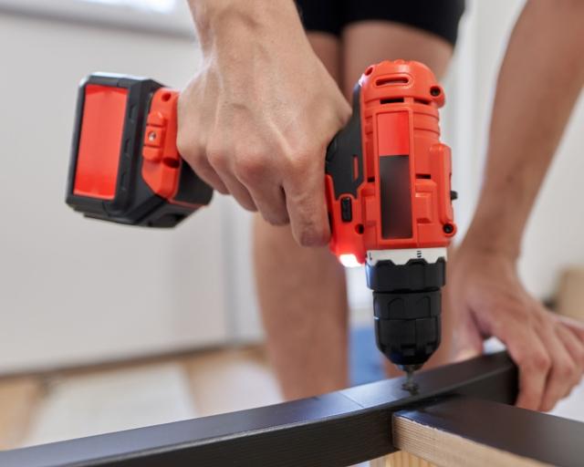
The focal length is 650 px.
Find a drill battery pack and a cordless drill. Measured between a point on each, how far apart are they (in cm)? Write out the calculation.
Drill battery pack: at (130, 154), depth ≈ 36.7 cm
Cordless drill: at (357, 186), depth ≈ 31.0 cm
Gap in the image plane ≈ 12.4 cm
Depth gap = 36.7 − 31.0 = 5.7 cm
Distance = √(gap in the image plane² + depth gap²) = √(12.4² + 5.7²) = 13.6 cm
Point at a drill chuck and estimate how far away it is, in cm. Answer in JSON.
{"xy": [407, 307], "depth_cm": 29.8}
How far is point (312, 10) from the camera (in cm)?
48.0
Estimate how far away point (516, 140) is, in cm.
41.8
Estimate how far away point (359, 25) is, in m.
0.469
